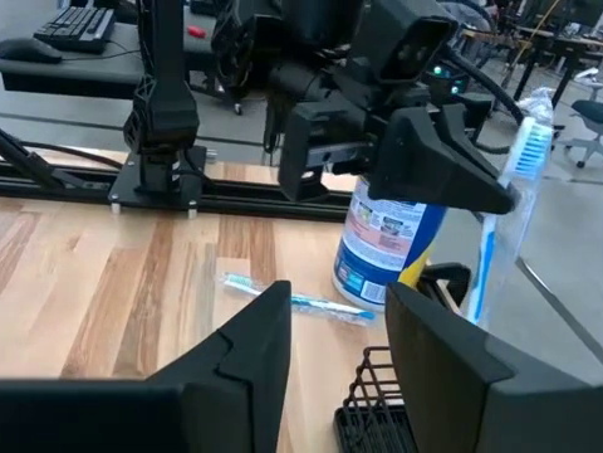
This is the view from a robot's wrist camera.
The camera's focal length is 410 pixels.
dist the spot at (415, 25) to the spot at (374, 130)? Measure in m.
The distance is about 0.06 metres.
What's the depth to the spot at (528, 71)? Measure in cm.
It's roughly 464 centimetres from the lens.
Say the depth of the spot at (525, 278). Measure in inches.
About 86 inches.
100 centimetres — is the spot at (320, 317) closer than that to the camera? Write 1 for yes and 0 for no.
1
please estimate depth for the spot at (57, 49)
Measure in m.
Depth: 0.95 metres.
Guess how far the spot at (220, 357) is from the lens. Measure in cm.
I'd estimate 6 centimetres.
